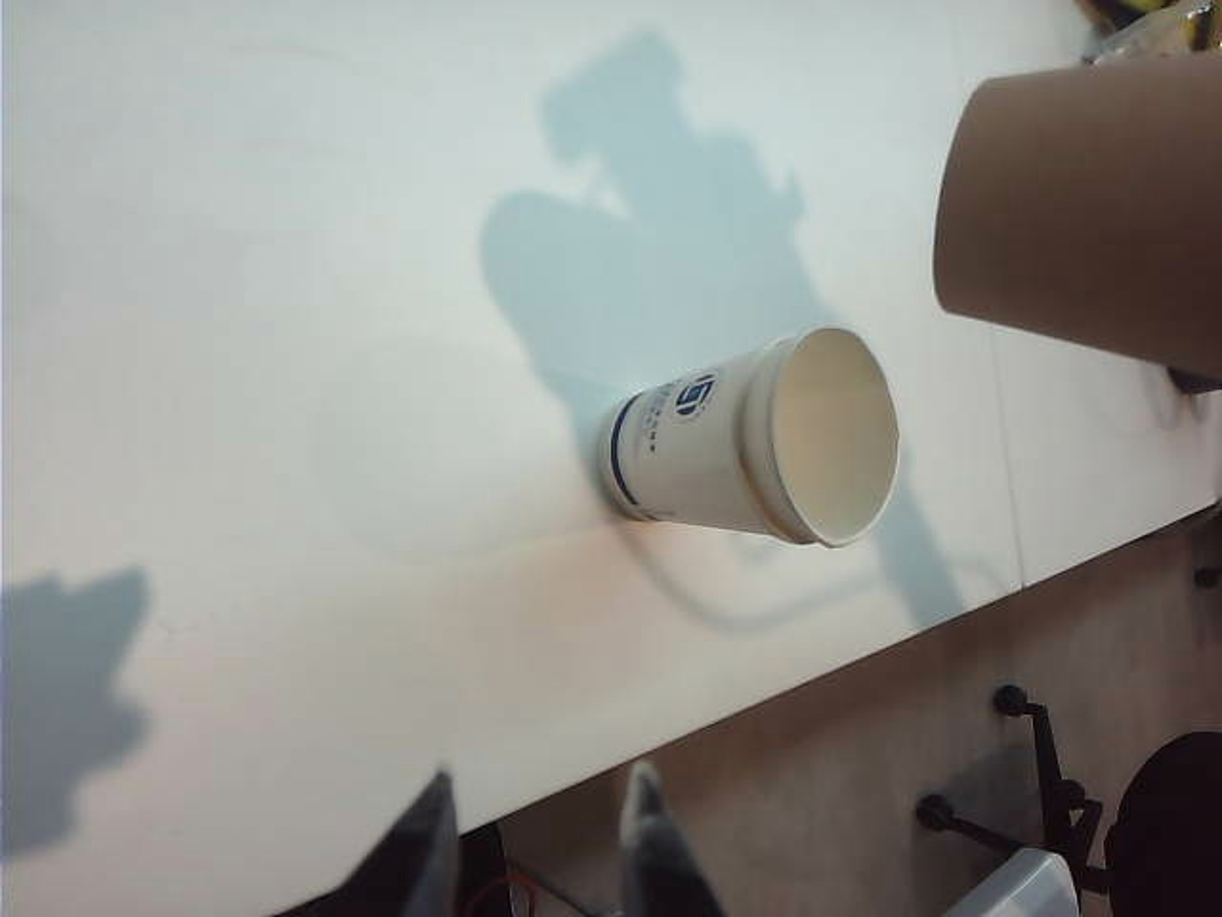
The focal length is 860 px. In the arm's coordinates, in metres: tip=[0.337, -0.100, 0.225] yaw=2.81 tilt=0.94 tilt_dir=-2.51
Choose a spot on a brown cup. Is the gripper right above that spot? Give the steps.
Brown cup: pixel (1089, 213)
Where the gripper would land: (159, 706)
Gap right in the picture ~ 0.107 m
Gap up in the picture ~ 0.103 m
Picture right, in the arm's axes = (cos(yaw), sin(yaw)) = (cos(2.81), sin(2.81)) = (-0.946, 0.326)
Picture up, in the arm's axes = (-sin(yaw), cos(yaw)) = (-0.326, -0.946)
Move = gap right * picture right + gap up * picture up = 0.107 * (-0.946, 0.326) + 0.103 * (-0.326, -0.946) = (-0.135, -0.063) m
Goal = tip + move = (0.337, -0.100) + (-0.135, -0.063) = (0.202, -0.163) m
Length of the move = sqrt((-0.135)**2 + (-0.063)**2) = 0.149 m
Lined up (within 0.02 m)? 0.149 >= 0.02, so no
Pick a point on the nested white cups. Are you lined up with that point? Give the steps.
Nested white cups: pixel (755, 461)
Where the gripper would land: (159, 706)
Gap right in the picture ~ 0.146 m
Gap up in the picture ~ 0.080 m
Picture right, in the arm's axes = (cos(yaw), sin(yaw)) = (cos(2.81), sin(2.81)) = (-0.946, 0.326)
Picture up, in the arm's axes = (-sin(yaw), cos(yaw)) = (-0.326, -0.946)
Move = gap right * picture right + gap up * picture up = 0.146 * (-0.946, 0.326) + 0.080 * (-0.326, -0.946) = (-0.164, -0.028) m
Goal = tip + move = (0.337, -0.100) + (-0.164, -0.028) = (0.173, -0.128) m
Length of the move = sqrt((-0.164)**2 + (-0.028)**2) = 0.166 m
Lined up (within 0.02 m)? 0.166 >= 0.02, so no
